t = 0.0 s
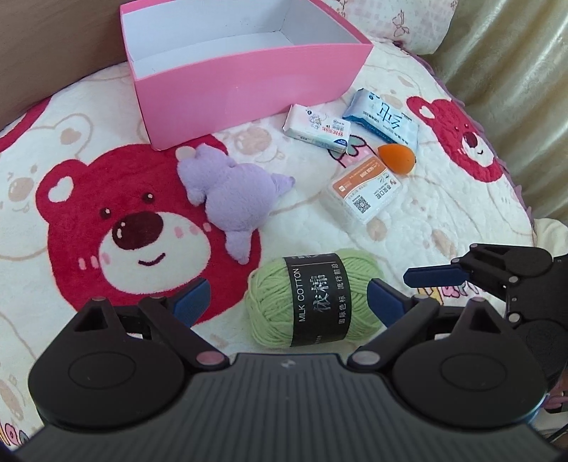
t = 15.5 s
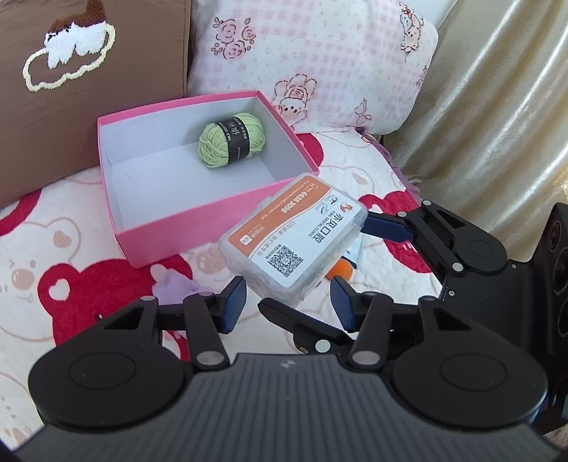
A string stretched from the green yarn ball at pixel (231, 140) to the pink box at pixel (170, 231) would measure 19.3 cm.
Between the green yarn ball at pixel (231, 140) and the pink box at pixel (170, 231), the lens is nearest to the pink box.
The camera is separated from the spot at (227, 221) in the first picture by 23.7 cm.
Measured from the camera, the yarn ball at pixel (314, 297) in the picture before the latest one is 17.7 cm away.
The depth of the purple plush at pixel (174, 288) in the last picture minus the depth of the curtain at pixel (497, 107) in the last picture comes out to -25.5 cm.
